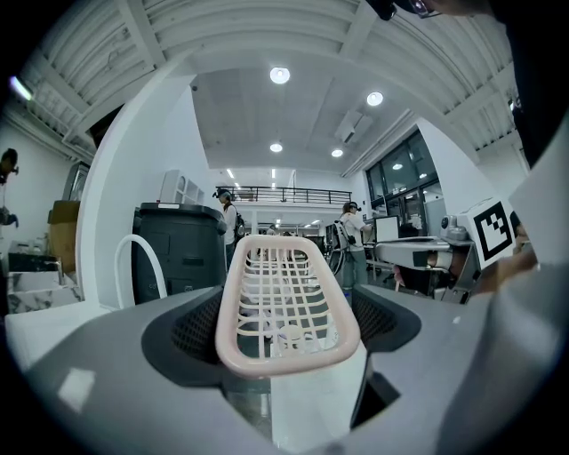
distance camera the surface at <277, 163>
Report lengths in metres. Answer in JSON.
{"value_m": 6.372}

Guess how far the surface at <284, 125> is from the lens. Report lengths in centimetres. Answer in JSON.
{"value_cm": 462.4}

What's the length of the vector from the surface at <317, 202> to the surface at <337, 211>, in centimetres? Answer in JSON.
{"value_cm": 109.4}

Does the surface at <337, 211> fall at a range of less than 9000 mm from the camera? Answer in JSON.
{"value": true}

